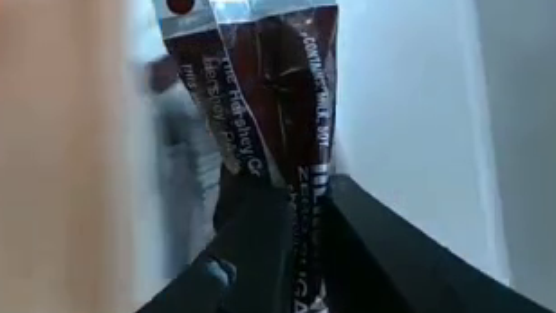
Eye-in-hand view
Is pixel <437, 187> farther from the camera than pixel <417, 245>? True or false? true
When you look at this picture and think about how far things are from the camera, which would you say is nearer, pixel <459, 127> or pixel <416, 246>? pixel <416, 246>
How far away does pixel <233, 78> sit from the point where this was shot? 10.0 centimetres
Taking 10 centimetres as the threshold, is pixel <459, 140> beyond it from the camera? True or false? true
